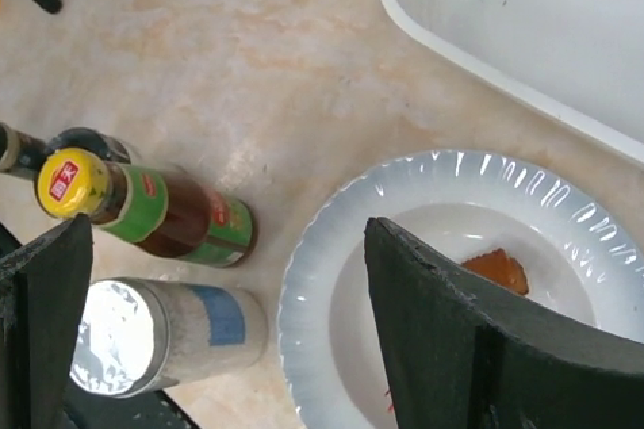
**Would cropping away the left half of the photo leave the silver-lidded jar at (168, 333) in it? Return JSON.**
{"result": "no"}

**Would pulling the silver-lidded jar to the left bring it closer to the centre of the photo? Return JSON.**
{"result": "no"}

